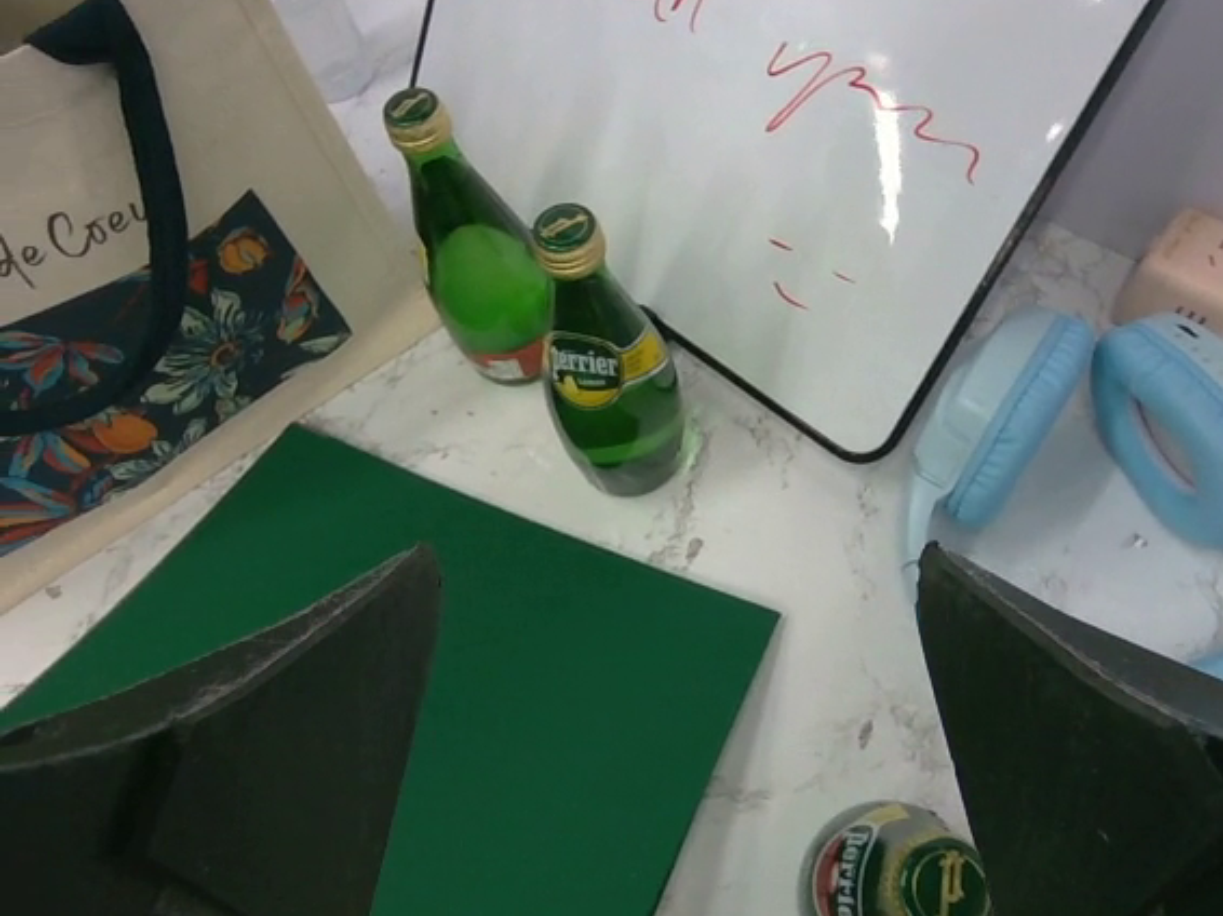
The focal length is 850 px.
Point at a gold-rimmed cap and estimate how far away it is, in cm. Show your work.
Pixel: (569, 236)
Endpoints: (557, 206), (581, 278)
Size in pixels = √((581 − 557)² + (278 − 206)²) = 76 px
Real size ≈ 2.9 cm
Distance from the camera = focal length × real size ÷ size in pixels = 850 × 2.9 ÷ 76 = 32.4 cm
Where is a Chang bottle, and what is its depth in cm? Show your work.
Pixel: (487, 281)
Endpoints: (426, 254), (512, 215)
Size in pixels = √((512 − 426)² + (254 − 215)²) = 94 px
Real size ≈ 4.8 cm
Distance from the camera = focal length × real size ÷ size in pixels = 850 × 4.8 ÷ 94 = 43.4 cm
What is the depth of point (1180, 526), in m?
0.424
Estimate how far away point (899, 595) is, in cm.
43.8
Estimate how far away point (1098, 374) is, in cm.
43.8
